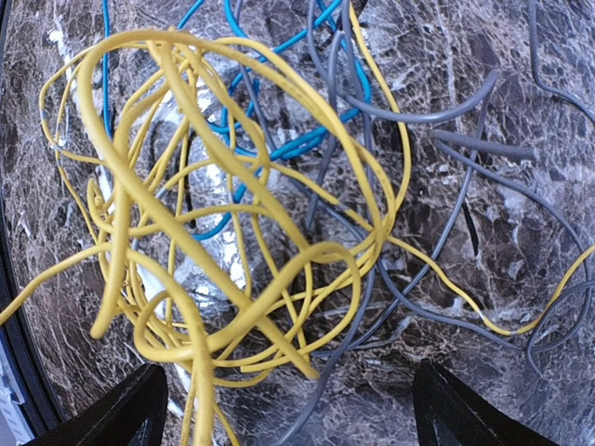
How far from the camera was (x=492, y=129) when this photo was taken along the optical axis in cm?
8.3

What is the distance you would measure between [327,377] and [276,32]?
0.393 ft

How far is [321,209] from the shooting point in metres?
0.097

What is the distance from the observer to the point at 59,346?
0.443 ft

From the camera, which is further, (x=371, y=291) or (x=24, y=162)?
(x=24, y=162)

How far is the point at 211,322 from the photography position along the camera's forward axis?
11.0 cm

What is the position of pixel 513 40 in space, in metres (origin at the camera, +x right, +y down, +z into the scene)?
(0.076, -0.062, 0.077)

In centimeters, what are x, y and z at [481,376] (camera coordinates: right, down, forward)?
(6.8, 5.4, 9.0)

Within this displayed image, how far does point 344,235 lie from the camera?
0.097m

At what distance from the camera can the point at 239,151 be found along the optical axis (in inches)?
3.95

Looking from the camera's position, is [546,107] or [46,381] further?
[46,381]

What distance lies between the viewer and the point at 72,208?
121mm

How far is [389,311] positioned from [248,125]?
0.069m

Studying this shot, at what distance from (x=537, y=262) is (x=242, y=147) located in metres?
0.107

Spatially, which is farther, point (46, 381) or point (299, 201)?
point (46, 381)

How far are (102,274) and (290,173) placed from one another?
0.314 ft

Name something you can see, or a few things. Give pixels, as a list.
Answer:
- grey-black cable (438, 116)
- blue strand (280, 151)
- yellow cable (186, 213)

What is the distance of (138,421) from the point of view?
75 millimetres
